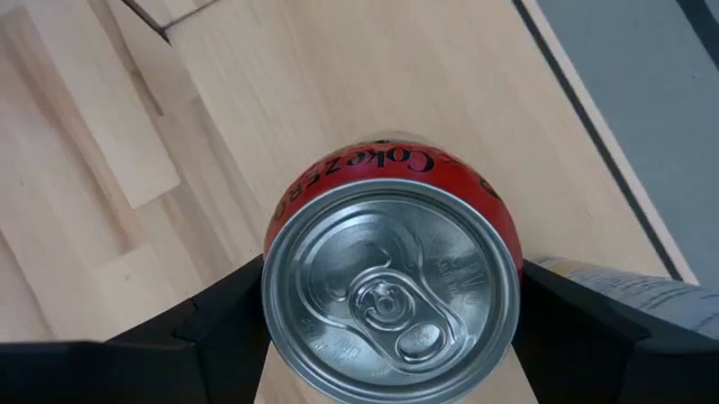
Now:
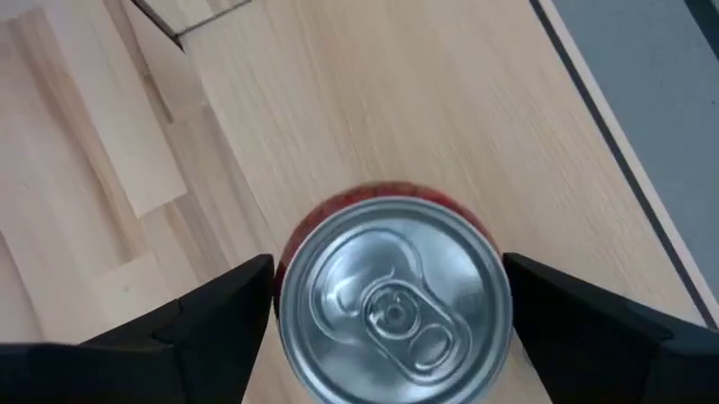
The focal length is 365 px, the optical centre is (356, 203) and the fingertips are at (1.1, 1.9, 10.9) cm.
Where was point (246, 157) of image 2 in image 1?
[237, 146]
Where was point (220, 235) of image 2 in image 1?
[216, 223]
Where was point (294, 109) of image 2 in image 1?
[281, 97]
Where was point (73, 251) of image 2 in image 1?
[73, 245]
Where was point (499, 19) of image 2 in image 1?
[480, 16]
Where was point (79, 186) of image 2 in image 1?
[74, 182]
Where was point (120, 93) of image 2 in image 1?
[109, 89]
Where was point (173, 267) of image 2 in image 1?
[171, 256]
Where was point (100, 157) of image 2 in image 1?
[94, 153]
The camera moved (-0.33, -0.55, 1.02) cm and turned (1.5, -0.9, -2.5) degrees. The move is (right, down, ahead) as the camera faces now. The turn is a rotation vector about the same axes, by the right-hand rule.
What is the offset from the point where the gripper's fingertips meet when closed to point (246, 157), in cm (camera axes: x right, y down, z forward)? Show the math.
Match in image 1: (237, 146)
Lens distortion: small
With the camera's turn undone = (237, 146) rotated by (-1.5, 0.9, 2.5) degrees = (246, 151)
Shift in y = 151 − 157 = -6 px, too small to triangulate
Depth by eye ≈ 21.0 cm
Right of the camera = (x − centre x) × depth / focal length = (246 − 356) × 21.0 / 365 = -6.3 cm
Down from the camera = (y − centre y) × depth / focal length = (157 − 203) × 21.0 / 365 = -2.6 cm
Offset = (right, down, depth) − fingertips = (-6.3, -2.6, 21.0) − (1.1, 1.9, 10.9) = (-7.4, -4.5, 10.1) cm
Between the fingers? no
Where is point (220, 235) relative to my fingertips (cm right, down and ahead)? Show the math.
Match in image 1: (216, 223)
Lens distortion: small, but there's too little parallax to triangulate reliably
Depth by eye ≈ 25.4 cm
Right of the camera = (x − centre x) × depth / focal length = (220 − 356) × 25.4 / 365 = -9.5 cm
Down from the camera = (y − centre y) × depth / focal length = (235 − 203) × 25.4 / 365 = 2.2 cm
Offset = (right, down, depth) − fingertips = (-9.5, 2.2, 25.4) − (1.1, 1.9, 10.9) = (-10.6, 0.3, 14.5) cm
Between the fingers? no
